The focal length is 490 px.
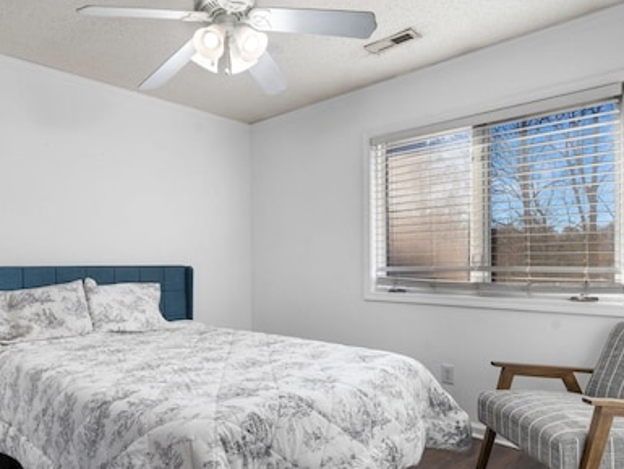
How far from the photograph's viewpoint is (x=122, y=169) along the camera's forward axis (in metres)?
3.71

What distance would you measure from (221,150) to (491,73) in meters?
2.29

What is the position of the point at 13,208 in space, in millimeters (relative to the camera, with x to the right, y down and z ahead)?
(-2007, -179, 3017)

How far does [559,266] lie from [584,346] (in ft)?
1.55

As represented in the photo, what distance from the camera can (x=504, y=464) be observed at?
2.88m

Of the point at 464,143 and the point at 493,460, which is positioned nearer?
the point at 493,460

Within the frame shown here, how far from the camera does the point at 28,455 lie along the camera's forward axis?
200cm

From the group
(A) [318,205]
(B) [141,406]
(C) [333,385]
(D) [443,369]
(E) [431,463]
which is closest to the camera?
(B) [141,406]

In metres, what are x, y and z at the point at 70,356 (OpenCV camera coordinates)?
(-1.26, 0.63, 2.34)

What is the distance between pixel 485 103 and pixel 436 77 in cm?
42

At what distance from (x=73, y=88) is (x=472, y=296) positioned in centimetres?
317

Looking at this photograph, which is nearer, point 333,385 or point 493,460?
point 333,385

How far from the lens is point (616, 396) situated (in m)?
2.58

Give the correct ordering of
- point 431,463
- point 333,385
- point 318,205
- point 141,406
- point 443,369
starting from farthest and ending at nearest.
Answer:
point 318,205
point 443,369
point 431,463
point 333,385
point 141,406

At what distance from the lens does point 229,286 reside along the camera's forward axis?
4.54 meters

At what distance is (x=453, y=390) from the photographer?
3.46 meters

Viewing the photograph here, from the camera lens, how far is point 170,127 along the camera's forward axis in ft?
13.4

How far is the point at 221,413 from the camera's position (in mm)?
1578

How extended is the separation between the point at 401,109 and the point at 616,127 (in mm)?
1320

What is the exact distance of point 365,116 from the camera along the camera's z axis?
13.1 feet

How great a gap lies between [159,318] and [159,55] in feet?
5.89

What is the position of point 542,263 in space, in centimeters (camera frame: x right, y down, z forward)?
(138, 19, 325)

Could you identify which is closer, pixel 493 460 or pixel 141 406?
pixel 141 406
